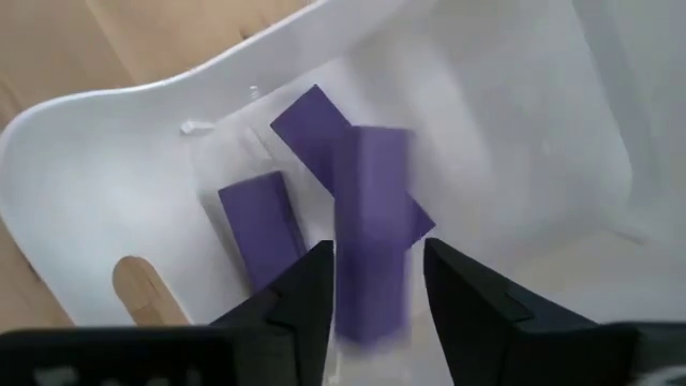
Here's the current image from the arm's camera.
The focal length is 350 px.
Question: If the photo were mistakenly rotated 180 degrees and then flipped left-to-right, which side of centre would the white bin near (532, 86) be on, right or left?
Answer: right

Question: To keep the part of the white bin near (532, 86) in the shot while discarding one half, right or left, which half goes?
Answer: left

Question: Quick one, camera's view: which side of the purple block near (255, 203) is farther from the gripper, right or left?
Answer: left

